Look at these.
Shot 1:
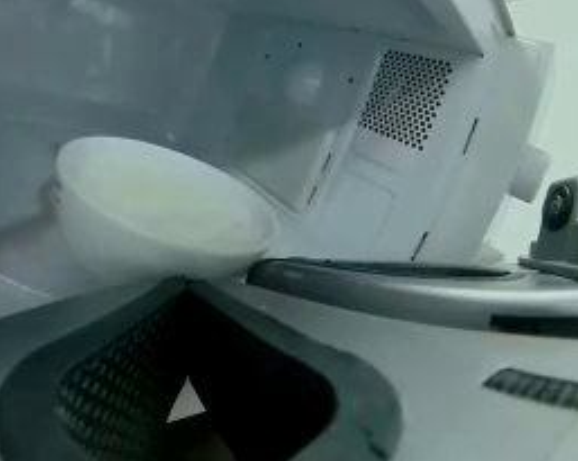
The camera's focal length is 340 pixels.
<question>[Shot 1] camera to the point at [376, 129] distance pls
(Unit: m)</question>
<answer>roughly 0.219 m</answer>
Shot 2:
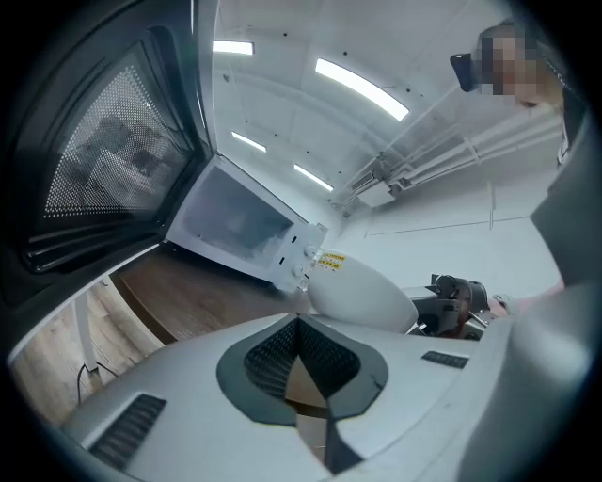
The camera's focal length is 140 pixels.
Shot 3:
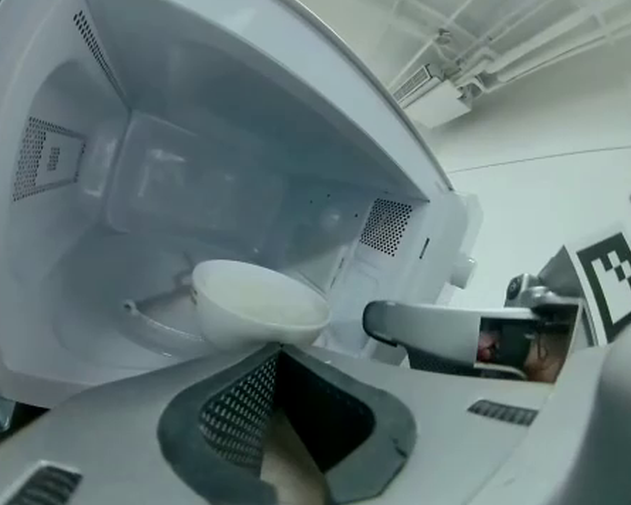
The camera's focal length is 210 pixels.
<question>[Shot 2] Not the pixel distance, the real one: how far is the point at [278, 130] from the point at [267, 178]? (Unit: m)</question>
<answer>roughly 1.636 m</answer>
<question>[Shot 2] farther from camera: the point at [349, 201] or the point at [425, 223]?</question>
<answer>the point at [349, 201]</answer>
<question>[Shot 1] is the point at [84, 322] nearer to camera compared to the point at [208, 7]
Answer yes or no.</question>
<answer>yes</answer>
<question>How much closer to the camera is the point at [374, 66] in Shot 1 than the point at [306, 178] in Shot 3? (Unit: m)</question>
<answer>0.119 m</answer>
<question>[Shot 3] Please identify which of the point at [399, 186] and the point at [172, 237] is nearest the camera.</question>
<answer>the point at [399, 186]</answer>
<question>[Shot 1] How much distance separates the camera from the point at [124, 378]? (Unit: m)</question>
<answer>roughly 0.081 m</answer>
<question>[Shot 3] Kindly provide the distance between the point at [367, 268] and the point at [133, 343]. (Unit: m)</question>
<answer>roughly 0.223 m</answer>
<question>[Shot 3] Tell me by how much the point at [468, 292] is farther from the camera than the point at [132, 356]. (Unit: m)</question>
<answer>roughly 1.736 m</answer>
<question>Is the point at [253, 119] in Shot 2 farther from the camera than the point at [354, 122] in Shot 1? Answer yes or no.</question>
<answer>yes</answer>
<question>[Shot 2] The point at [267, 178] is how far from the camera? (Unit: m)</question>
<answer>roughly 4.532 m</answer>
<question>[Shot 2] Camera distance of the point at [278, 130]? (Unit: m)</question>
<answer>roughly 3.246 m</answer>
